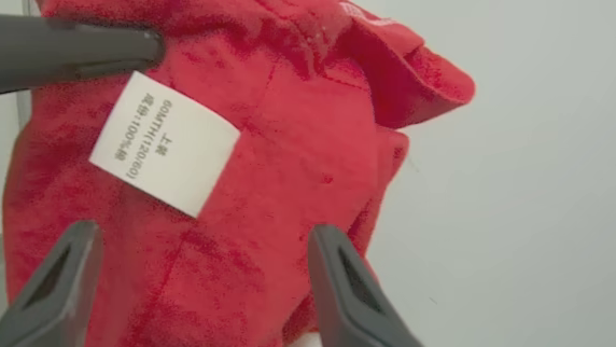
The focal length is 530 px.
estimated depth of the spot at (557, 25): 544 mm
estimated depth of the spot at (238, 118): 135 mm
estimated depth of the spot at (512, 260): 621 mm
